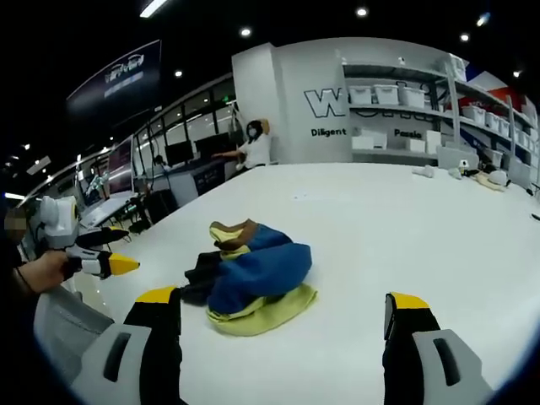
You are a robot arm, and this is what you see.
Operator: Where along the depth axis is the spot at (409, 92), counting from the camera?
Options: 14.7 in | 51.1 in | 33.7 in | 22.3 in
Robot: 51.1 in
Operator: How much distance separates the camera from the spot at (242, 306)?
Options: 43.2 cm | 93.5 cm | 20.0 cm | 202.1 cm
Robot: 20.0 cm
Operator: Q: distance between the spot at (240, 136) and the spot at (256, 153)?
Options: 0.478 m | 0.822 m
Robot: 0.478 m
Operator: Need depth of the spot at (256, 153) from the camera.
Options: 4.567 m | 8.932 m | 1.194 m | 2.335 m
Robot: 2.335 m
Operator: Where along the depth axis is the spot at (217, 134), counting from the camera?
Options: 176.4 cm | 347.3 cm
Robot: 347.3 cm
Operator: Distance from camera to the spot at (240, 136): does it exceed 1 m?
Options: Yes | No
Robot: Yes
